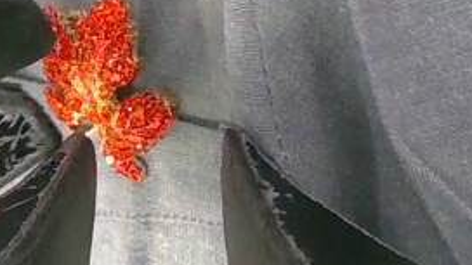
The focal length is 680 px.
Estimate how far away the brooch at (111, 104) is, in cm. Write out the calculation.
Actual size ≈ 4.3 cm
Endpoints: (68, 12), (143, 172)
Apparent size = √((143 - 68)² + (172 - 12)²) = 177 px
Distance = focal length × actual size / apparent size = 680 × 4.3 / 177 = 16.5 cm
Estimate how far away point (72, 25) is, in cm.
16.5
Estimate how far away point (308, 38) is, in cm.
11.6
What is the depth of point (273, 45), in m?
0.121
